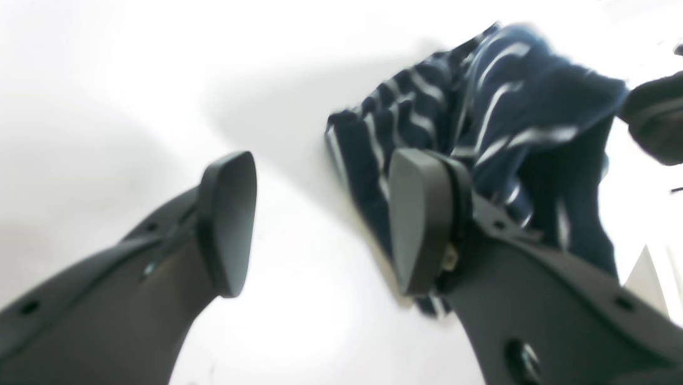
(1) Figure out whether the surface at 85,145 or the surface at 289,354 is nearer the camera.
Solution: the surface at 85,145
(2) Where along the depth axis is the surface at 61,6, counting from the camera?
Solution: 15.2 cm
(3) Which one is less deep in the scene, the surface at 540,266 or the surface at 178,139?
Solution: the surface at 540,266
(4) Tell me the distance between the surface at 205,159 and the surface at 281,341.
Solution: 10.0 cm
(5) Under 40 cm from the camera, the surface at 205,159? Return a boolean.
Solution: true
